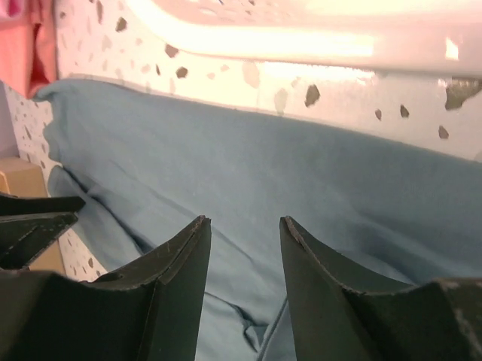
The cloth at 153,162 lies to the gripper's left.
